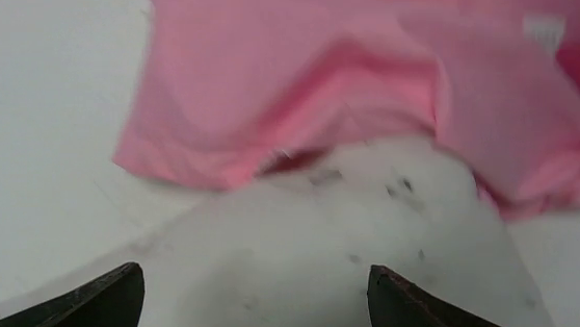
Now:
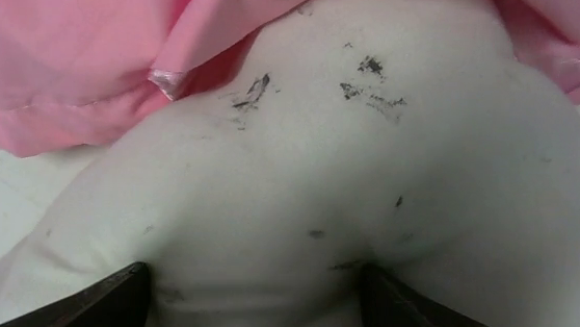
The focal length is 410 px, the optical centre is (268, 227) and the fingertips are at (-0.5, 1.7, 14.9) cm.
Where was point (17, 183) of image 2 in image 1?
[112, 195]
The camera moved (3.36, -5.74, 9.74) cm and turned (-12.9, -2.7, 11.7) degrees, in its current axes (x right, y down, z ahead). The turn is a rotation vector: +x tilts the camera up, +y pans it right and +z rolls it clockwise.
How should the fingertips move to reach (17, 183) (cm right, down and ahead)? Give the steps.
In image 1: (112, 195)
Lens distortion: small
Without the rotation = (112, 195) rotated by (12.9, 2.7, -11.7) degrees = (116, 133)
Disparity in x = 116 - 17 = 99 px
Pixels from centre = 116 - 268 = -152 px
Depth = (focal length * move right - pixels from centre * move ahead) / disparity = (410 * 3.36 - (-152) * 9.74) / 99 = (1377.6 - (-1480.48)) / 99 = 2858.08 / 99 = 28.9 cm
Right of the camera ≈ -18.0 cm
Down from the camera ≈ -3.1 cm
From the fingertips = (right, down, depth) - fingertips = (-18.0, -3.1, 28.9) - (-0.5, 1.7, 14.9) = (-17.5, -4.8, 14.0) cm
Between the fingers? no
